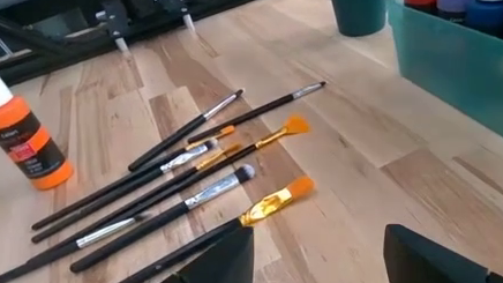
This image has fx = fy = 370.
1. The bottle at 4,116 within 100 millimetres of the fingers' ends?
No.
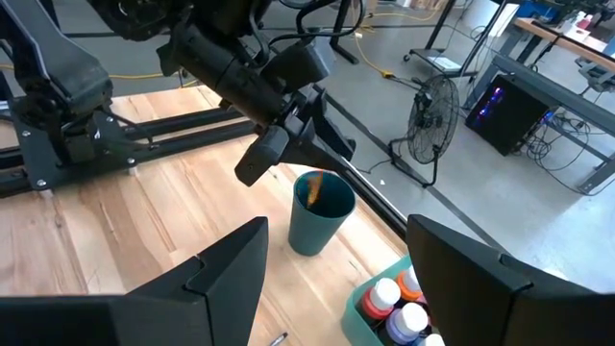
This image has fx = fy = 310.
2. The dark cup within 100 millimetres of the fingers' ends?
No.
